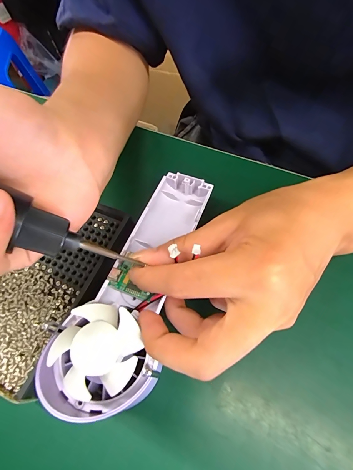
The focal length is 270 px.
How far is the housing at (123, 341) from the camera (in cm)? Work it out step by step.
Opposite edges: (213, 185), (53, 416)
Real span ≈ 19.4 cm
Span in the image = √((213 - 53)² + (416 - 185)²) = 281 px
Distance = focal length × real span / span in the image = 270 × 19.4 / 281 = 18.6 cm
